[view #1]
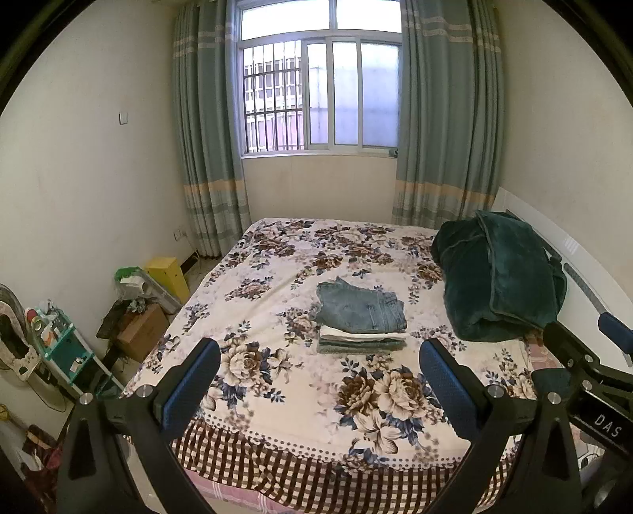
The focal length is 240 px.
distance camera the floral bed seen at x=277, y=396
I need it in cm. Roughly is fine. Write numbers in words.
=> Seventy-three centimetres
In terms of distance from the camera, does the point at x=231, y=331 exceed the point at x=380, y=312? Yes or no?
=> Yes
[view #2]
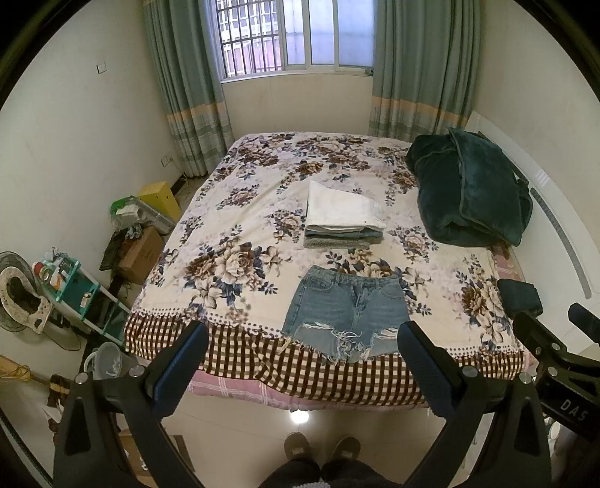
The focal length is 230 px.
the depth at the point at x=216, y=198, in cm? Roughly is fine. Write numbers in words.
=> One hundred twenty-six centimetres
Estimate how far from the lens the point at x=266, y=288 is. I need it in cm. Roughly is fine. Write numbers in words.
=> Eighty-seven centimetres
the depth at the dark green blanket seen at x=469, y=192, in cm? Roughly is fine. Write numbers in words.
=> Eighty centimetres
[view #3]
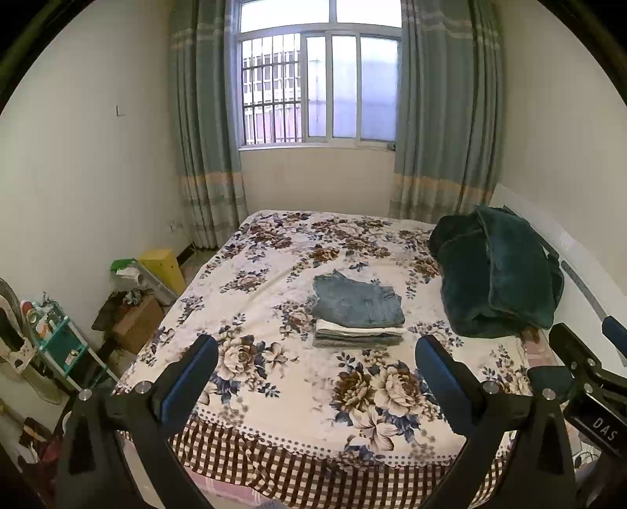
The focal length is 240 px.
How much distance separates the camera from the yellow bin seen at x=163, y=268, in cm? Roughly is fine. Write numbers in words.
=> One hundred sixty-five centimetres
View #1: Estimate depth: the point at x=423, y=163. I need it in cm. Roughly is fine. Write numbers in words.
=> One hundred sixty-two centimetres
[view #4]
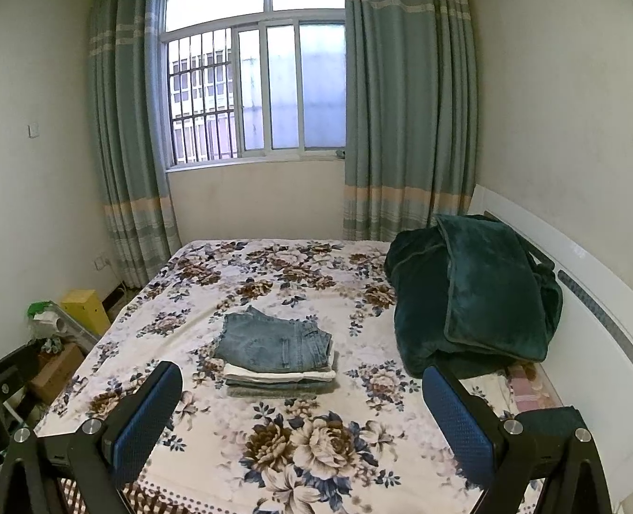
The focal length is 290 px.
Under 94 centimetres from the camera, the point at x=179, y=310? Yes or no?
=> No
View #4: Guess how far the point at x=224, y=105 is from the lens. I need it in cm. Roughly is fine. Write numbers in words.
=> One hundred ninety-six centimetres
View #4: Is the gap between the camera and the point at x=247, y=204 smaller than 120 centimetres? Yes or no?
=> No
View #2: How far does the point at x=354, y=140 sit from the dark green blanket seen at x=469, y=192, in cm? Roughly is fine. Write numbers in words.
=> One hundred six centimetres
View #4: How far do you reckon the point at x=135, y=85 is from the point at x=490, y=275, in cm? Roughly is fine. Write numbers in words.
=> Two hundred thirty-nine centimetres
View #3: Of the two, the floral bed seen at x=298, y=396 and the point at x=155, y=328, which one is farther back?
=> The point at x=155, y=328
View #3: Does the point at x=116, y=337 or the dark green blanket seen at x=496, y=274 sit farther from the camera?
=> The point at x=116, y=337
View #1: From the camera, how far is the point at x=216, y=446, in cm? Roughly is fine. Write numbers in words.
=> Fifty-six centimetres
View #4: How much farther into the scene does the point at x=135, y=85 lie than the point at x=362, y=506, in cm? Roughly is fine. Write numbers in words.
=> One hundred three centimetres
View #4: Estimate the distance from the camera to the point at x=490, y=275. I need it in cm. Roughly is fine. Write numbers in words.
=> Eighty-six centimetres
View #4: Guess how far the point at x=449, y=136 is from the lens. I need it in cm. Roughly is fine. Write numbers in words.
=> One hundred sixty-five centimetres
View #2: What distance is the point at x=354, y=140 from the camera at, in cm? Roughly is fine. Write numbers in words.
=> One hundred sixty centimetres
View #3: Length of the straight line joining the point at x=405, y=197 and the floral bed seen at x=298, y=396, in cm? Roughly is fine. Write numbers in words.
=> One hundred sixty-six centimetres
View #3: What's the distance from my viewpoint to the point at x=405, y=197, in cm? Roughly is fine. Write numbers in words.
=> One hundred eighty centimetres
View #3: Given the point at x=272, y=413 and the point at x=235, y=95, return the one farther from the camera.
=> The point at x=235, y=95
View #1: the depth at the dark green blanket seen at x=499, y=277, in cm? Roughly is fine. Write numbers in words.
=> Eighty-one centimetres
